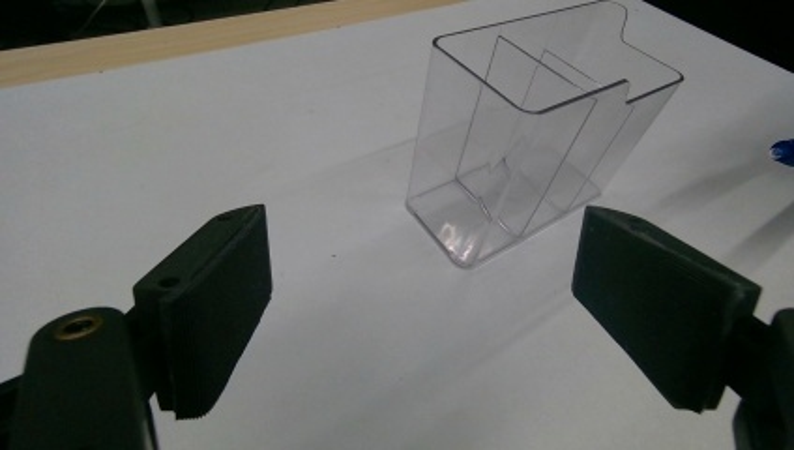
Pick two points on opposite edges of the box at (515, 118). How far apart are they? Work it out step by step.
Actual size ≈ 14.6 cm
Edges: (408, 180), (637, 48)
Apparent size = √((637 − 408)² + (180 − 48)²) = 264 px
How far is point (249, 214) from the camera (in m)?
0.092
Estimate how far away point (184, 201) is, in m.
0.233
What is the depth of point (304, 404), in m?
0.172
